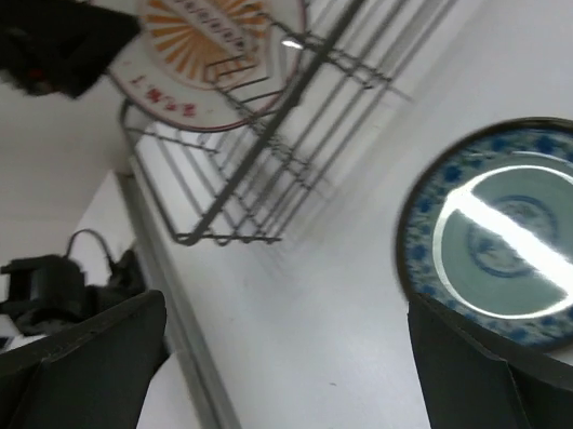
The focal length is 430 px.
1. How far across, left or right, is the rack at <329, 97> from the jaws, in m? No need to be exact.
0.03 m to the right
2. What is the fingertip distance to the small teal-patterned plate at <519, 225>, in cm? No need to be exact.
19 cm
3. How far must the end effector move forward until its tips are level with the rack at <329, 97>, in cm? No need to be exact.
29 cm
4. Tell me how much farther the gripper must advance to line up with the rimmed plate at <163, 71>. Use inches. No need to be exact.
12 in
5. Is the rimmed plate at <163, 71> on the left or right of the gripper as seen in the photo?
left
